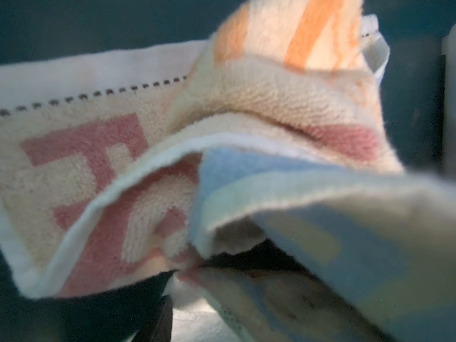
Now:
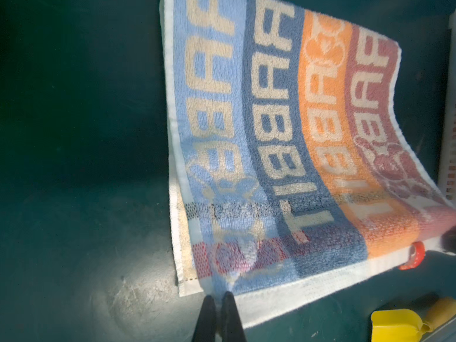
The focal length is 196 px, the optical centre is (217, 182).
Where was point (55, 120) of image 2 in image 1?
out of view
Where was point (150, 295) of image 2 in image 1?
out of view
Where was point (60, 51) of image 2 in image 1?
out of view
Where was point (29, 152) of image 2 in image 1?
out of view
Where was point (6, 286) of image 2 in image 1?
out of view
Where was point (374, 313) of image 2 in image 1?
out of view
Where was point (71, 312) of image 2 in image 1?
out of view
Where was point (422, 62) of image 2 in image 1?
[417, 98]
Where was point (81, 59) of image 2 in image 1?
out of view
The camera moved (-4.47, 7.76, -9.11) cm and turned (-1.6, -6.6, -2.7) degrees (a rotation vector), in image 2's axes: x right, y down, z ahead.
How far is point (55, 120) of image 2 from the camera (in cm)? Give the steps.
Match in image 1: out of view, so can't triangulate
Depth by eye ≈ 14.1 cm
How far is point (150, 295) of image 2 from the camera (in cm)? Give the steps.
Match in image 1: out of view, so can't triangulate
Depth by eye ≈ 17.8 cm
